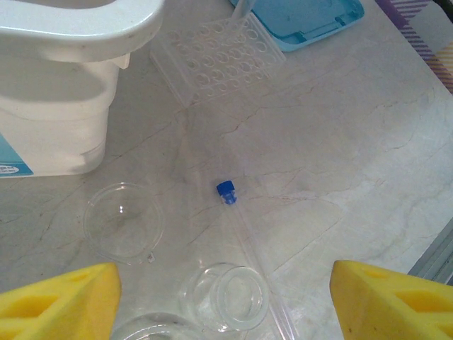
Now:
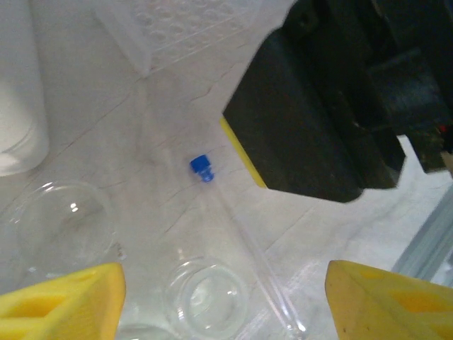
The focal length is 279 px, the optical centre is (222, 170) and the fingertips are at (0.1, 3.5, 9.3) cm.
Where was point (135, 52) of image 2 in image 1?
[181, 88]
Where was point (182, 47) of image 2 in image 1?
[218, 88]
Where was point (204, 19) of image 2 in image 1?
[238, 69]
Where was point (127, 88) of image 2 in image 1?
[170, 117]
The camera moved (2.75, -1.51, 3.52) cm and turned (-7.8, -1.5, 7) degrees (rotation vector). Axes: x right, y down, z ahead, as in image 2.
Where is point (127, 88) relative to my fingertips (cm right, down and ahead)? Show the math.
Match in image 1: (170, 117)
Lens distortion: small
Corrected for the turn = (170, 117) rotated by (7.8, 1.5, -7) degrees = (167, 83)
Parallax in x = 167 − 127 = 40 px
Pixels from centre = 167 − 222 = -55 px
Depth = (focal length × move right − pixels from centre × move ahead) / parallax = (279 × 2.75 − (-55) × 3.52) / 40 = (767.25 − (-193.6)) / 40 = 960.85 / 40 = 24.0 cm
Right of the camera = (x − centre x) × depth / focal length = (127 − 222) × 24.0 / 279 = -8.2 cm
Down from the camera = (y − centre y) × depth / focal length = (88 − 170) × 24.0 / 279 = -7.1 cm
Offset = (right, down, depth) − fingertips = (-8.2, -7.1, 24.0) − (0.1, 3.5, 9.3) = (-8.3, -10.6, 14.7) cm
Between the fingers? no
